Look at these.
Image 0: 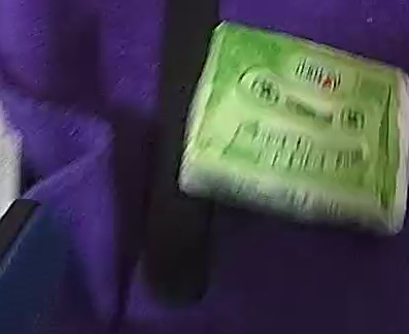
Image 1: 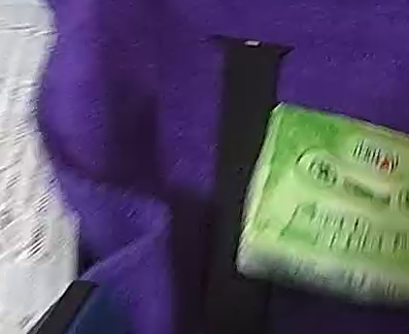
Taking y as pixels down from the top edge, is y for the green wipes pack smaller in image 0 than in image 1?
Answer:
yes
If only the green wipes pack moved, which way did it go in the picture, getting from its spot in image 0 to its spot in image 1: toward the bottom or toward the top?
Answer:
toward the bottom
